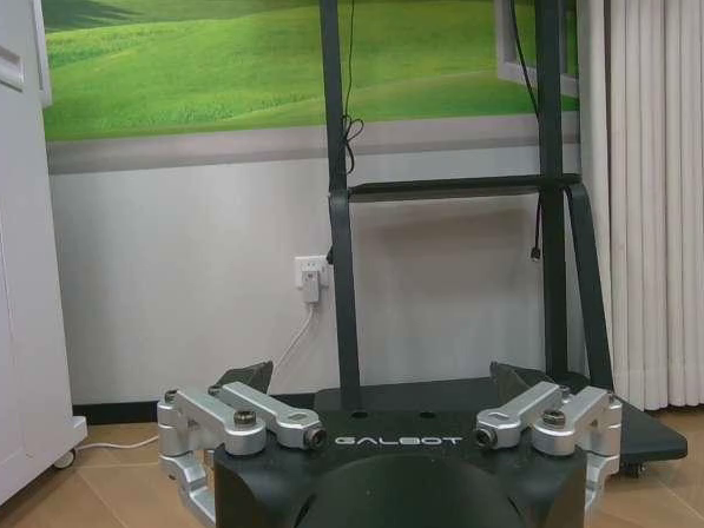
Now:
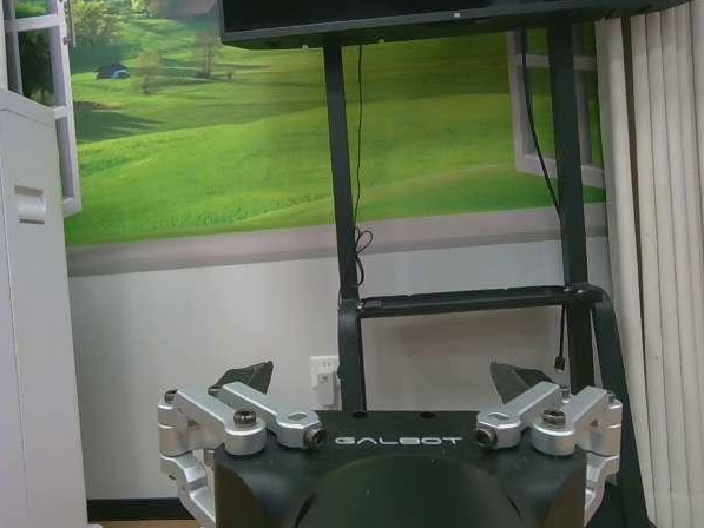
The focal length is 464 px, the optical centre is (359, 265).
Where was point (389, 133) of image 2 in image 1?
[376, 36]
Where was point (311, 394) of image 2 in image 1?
[296, 294]
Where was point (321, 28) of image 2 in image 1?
out of view
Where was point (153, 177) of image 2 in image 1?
[132, 71]
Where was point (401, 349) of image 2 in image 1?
[384, 250]
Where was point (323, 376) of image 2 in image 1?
[308, 274]
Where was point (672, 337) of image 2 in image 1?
[636, 228]
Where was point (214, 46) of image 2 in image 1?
out of view
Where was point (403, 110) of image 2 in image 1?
[391, 12]
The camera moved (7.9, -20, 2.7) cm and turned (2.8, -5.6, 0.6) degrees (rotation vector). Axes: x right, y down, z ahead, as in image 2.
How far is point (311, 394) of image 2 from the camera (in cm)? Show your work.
Same point in image 1: (296, 294)
Lens distortion: small
With the camera's turn undone = (296, 294) rotated by (-2.8, 5.6, -0.6) degrees = (342, 317)
Parallax in y = 317 - 394 = -77 px
Pixels from centre = 317 - 265 = 52 px
Depth = (focal length · move down - pixels from centre · move ahead) / parallax = (464 · (-20) - 52 · 2.7) / (-77) = (-9280 - 140.4) / (-77) = -9420.4 / (-77) = 122.3 cm
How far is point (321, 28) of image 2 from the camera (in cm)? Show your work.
Same point in image 1: out of view, so can't triangulate
Depth ≈ 93.5 cm
